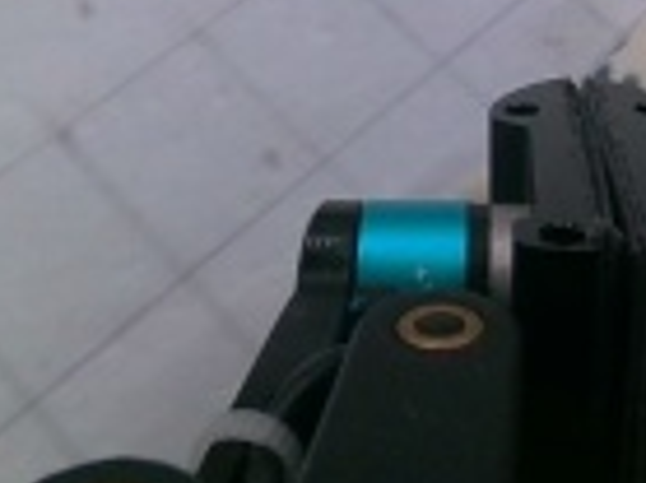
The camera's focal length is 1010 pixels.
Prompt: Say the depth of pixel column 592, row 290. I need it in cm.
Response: 7.4 cm from the camera.

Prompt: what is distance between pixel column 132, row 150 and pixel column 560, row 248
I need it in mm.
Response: I'd say 63 mm.

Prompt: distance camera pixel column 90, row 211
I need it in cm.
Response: Looks like 12.0 cm.

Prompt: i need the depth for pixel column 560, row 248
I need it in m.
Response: About 0.075 m from the camera.

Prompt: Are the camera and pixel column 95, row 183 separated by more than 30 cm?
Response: No.

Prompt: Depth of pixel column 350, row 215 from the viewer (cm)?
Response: Close to 8.6 cm.

